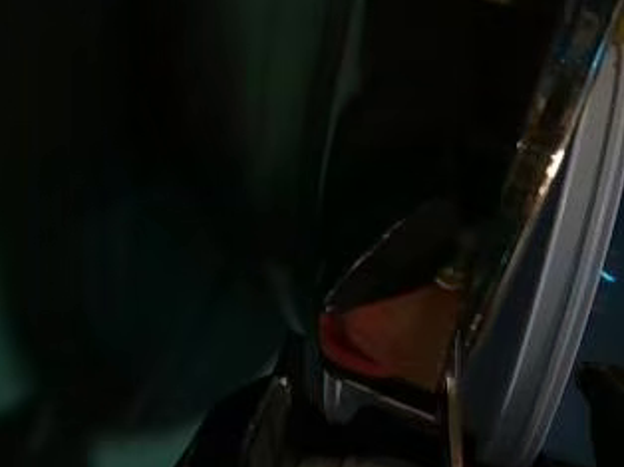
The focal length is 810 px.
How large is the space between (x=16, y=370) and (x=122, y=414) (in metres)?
0.03

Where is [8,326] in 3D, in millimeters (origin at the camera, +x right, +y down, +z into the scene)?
(-40, 13, 111)

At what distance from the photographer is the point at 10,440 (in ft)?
0.38

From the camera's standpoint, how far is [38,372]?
11.9 centimetres

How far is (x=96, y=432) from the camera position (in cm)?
13.8

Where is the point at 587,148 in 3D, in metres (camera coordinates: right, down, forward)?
(0.120, -0.038, 0.347)

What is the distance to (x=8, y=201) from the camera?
10.5 centimetres

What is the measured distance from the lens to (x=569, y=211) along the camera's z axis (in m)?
0.34

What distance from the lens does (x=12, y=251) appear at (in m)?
0.11

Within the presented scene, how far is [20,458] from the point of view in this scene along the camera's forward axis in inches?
4.68

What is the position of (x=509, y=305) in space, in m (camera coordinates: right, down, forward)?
(0.088, 0.031, 0.353)

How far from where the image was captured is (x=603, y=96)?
0.36 meters

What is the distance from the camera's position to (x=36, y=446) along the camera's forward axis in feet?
0.40
